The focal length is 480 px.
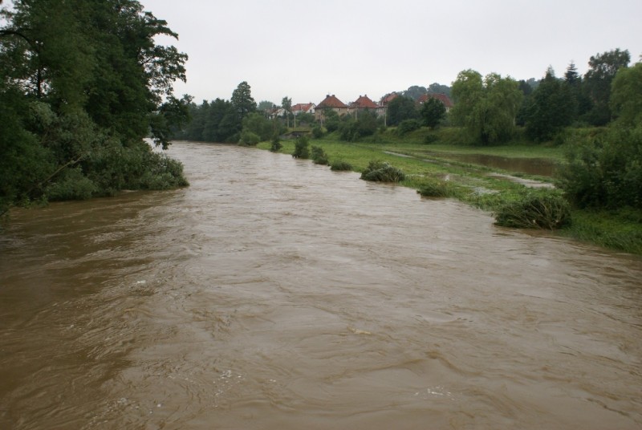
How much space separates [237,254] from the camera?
38.8ft

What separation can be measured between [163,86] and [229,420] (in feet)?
105

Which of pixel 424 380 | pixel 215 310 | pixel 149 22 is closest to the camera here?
pixel 424 380

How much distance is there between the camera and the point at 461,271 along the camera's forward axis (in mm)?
10680

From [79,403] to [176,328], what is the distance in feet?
7.00

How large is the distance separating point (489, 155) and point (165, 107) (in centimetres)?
3629

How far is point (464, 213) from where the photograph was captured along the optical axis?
60.6 feet

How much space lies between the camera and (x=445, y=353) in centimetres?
662

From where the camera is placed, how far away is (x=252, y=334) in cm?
713

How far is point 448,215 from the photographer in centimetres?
1812

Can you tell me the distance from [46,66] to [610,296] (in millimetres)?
13901

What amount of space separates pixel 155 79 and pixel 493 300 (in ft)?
98.7

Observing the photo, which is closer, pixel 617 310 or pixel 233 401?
pixel 233 401

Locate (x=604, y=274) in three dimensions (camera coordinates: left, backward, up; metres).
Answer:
(-6.27, -10.57, -1.32)

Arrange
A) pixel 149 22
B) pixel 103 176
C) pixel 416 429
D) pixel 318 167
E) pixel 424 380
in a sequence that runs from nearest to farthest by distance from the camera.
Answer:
1. pixel 416 429
2. pixel 424 380
3. pixel 103 176
4. pixel 149 22
5. pixel 318 167

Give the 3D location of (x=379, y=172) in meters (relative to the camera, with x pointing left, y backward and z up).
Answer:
(-3.60, -29.17, 2.57)

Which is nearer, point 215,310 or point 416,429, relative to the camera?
point 416,429

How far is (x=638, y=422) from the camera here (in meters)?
5.09

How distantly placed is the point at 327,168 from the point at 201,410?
36489mm

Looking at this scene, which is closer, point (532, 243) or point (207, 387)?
point (207, 387)

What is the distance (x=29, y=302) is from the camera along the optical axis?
8.34 meters

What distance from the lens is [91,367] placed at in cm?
603

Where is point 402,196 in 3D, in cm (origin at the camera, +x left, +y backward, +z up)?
(-400, -2350, 93)
